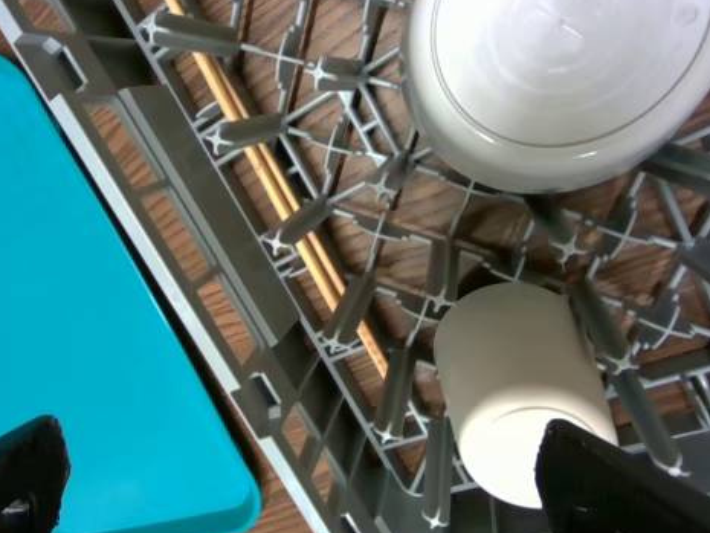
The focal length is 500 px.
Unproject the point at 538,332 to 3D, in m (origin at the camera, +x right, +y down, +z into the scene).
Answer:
(0.074, 0.027, 0.213)

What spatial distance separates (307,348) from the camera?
316 millimetres

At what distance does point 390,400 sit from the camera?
0.859 ft

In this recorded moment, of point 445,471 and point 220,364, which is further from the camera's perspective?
point 445,471

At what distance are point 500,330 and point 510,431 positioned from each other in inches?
1.67

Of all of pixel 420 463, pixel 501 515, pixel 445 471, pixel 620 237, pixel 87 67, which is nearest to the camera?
pixel 87 67

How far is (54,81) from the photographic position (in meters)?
0.207

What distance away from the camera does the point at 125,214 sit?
217 millimetres

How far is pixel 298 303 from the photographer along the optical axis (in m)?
0.314

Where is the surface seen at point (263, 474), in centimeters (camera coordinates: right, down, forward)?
(-7.3, 16.4, 38.7)

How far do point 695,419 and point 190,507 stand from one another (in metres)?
0.370

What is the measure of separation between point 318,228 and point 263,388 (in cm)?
9.7

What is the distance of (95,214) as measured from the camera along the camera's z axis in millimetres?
338

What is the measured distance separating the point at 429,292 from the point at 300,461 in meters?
0.112

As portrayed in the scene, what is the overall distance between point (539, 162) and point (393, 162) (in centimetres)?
9.6

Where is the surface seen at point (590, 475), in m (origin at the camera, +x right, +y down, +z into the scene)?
(0.037, 0.033, 0.083)

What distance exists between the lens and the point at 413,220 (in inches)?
11.44

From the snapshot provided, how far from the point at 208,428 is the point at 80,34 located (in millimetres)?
287

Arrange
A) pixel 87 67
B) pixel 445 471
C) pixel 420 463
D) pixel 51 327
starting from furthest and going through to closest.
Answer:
pixel 51 327
pixel 420 463
pixel 445 471
pixel 87 67

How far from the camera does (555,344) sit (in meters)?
0.208

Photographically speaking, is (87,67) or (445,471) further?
(445,471)

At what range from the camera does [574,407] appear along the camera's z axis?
0.616 ft

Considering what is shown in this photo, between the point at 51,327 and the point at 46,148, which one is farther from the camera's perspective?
the point at 51,327
